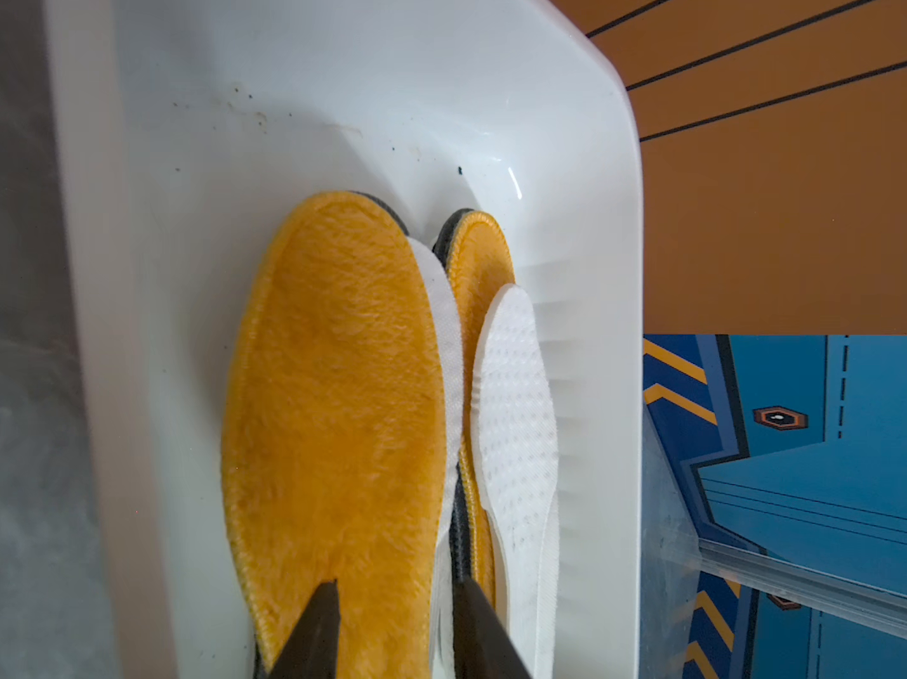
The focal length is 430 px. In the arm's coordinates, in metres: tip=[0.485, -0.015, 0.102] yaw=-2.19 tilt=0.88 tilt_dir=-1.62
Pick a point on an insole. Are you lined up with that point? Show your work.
Insole: pixel (335, 416)
Spot straight below the gripper: (311, 551)
Error right in the picture ≈ 0.010 m
Error up in the picture ≈ 0.034 m
Picture right, in the arm's axes = (cos(yaw), sin(yaw)) = (cos(-2.19), sin(-2.19)) = (-0.580, -0.814)
Picture up, in the arm's axes = (-sin(yaw), cos(yaw)) = (0.814, -0.580)
Move = error right · picture right + error up · picture up = 0.010 · (-0.580, -0.814) + 0.034 · (0.814, -0.580) = (0.022, -0.028) m
Goal = tip + move = (0.485, -0.015) + (0.022, -0.028) = (0.507, -0.043) m
Distance to move = √(0.022² + (-0.028)²) = 0.036 m
Lined up (within 0.02 m)? 0.036 ≥ 0.02, so no
